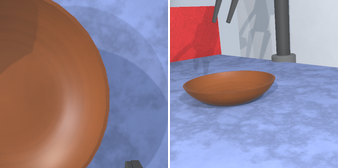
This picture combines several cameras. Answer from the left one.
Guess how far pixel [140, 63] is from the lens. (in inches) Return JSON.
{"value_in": 9.7}
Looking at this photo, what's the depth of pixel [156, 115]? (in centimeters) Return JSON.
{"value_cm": 24.9}
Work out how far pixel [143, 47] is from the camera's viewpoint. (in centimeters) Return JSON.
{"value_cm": 24.5}
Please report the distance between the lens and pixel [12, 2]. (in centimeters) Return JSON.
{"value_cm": 20.3}
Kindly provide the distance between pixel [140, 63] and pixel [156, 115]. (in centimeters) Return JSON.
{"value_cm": 5.2}
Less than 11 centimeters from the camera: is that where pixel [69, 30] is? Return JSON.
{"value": false}
